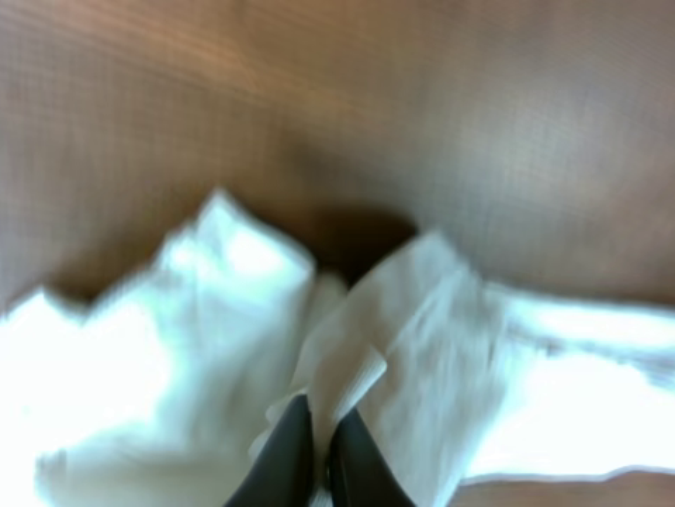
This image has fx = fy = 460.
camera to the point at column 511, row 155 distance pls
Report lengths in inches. 8 inches or so.
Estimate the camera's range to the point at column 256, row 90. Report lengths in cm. 16 centimetres or so.
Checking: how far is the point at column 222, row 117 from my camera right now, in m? Approximately 0.16 metres.
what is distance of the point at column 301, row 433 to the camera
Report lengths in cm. 8 centimetres from the camera.
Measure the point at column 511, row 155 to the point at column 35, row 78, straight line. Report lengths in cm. roughly 18 centimetres
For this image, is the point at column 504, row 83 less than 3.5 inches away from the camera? no
